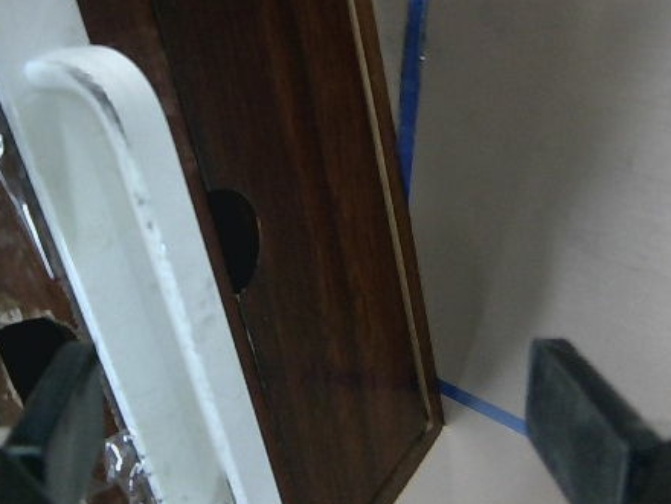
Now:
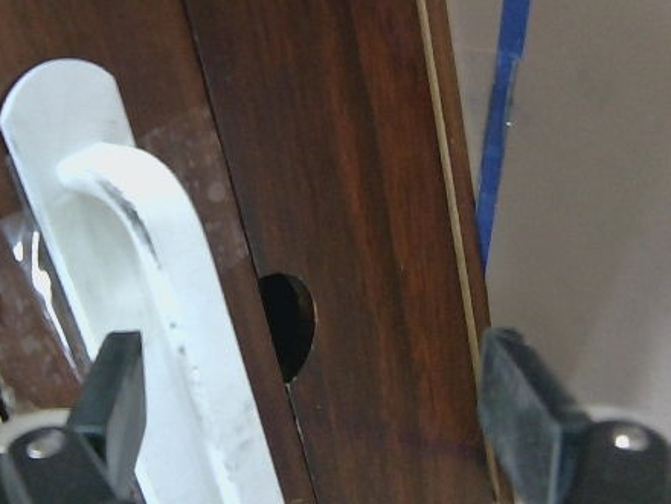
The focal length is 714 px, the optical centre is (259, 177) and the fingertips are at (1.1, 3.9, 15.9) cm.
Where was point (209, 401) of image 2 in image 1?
[175, 273]
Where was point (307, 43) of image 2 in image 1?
out of view
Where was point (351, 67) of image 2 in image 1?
[281, 1]
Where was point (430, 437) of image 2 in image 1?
[367, 354]
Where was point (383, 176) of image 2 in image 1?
[314, 105]
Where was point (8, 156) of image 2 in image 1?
out of view
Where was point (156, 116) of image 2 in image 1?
[109, 30]
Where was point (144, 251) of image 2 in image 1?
[113, 131]
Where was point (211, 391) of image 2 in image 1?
[177, 264]
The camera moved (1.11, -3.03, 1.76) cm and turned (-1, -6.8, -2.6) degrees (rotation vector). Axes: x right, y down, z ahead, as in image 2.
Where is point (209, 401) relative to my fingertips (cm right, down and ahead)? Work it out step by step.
Match in image 1: (175, 273)
Lens distortion: small
Corrected for the turn = (175, 273) rotated by (1, 6.8, 2.6) degrees = (256, 258)
Disparity in y = 258 - 401 = -143 px
Pixels from centre = 258 - 177 = 81 px
Depth = (focal length * move down - pixels from centre * move ahead) / disparity = (714 * (-3.03) - 81 * 1.76) / (-143) = (-2163.42 - 142.56) / (-143) = -2305.98 / (-143) = 16.1 cm
Right of the camera = (x - centre x) * depth / focal length = (209 - 259) * 16.1 / 714 = -1.1 cm
Down from the camera = (y - centre y) * depth / focal length = (401 - 177) * 16.1 / 714 = 5.1 cm
From the fingertips = (right, down, depth) - fingertips = (-1.1, 5.1, 16.1) - (1.1, 3.9, 15.9) = (-2.2, 1.2, 0.2) cm
Would closing now pinch that exact spot? maybe
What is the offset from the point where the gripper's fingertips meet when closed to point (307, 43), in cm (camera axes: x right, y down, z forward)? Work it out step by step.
Match in image 1: out of view, so can't triangulate
Depth ~ 22.0 cm
Right of the camera = (x - centre x) * depth / focal length = (307 - 259) * 22.0 / 714 = 1.5 cm
Down from the camera = (y - centre y) * depth / focal length = (43 - 177) * 22.0 / 714 = -4.1 cm
From the fingertips = (right, down, depth) - fingertips = (1.5, -4.1, 22.0) - (1.1, 3.9, 15.9) = (0.4, -8.0, 6.1) cm
Would closing now pinch that exact spot? no
